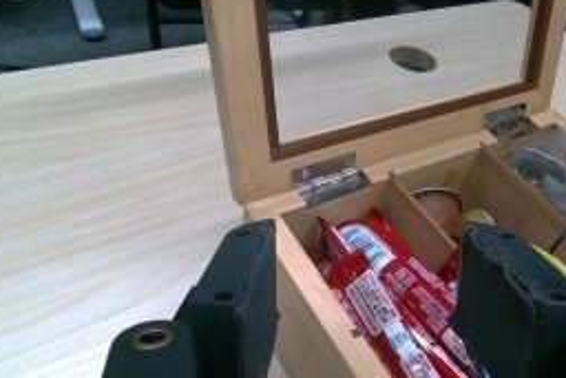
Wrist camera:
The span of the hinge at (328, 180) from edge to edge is 19 mm.
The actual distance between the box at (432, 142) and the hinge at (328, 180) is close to 71 mm.
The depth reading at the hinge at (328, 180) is 243 mm.
